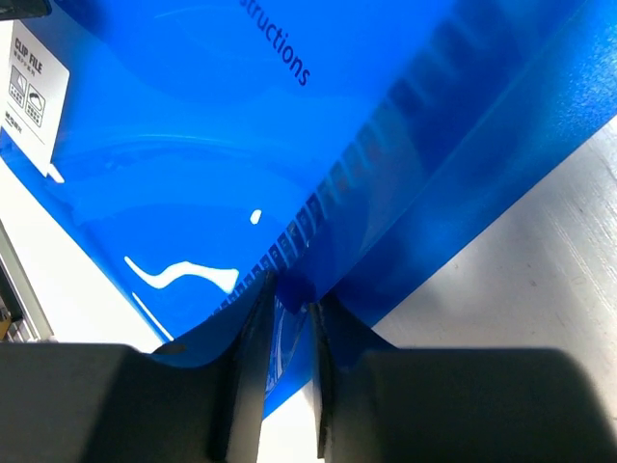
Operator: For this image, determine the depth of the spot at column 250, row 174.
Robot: Roughly 14.6 cm.
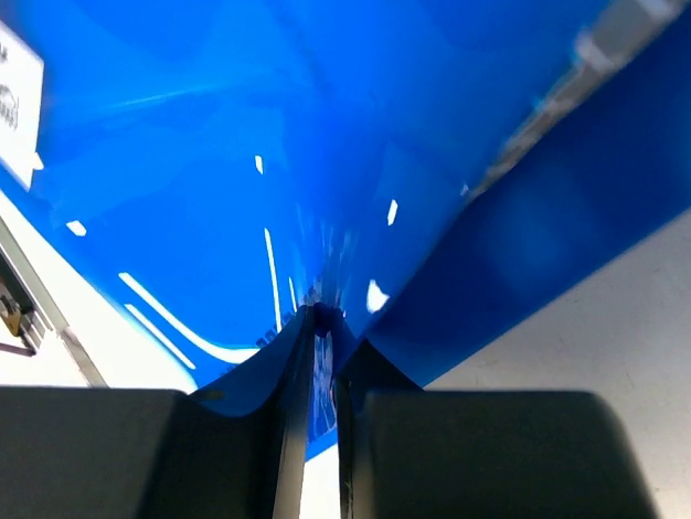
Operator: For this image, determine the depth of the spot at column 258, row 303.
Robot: Roughly 16.8 cm.
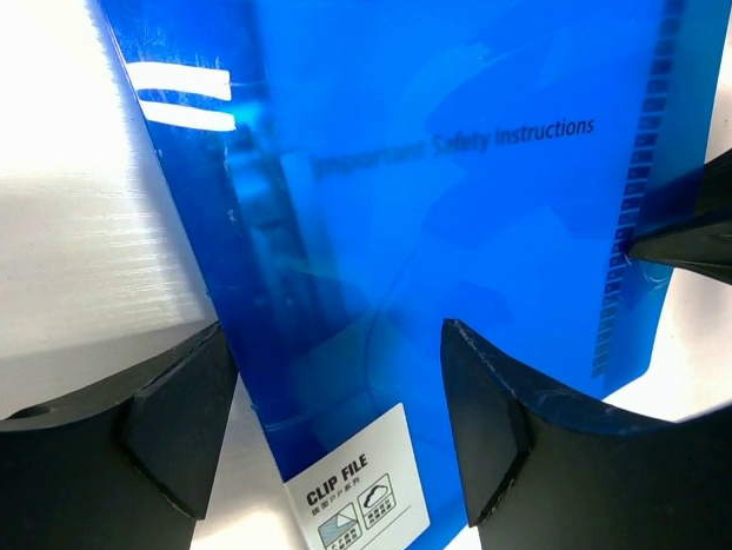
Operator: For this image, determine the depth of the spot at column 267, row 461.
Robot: Roughly 16.7 cm.
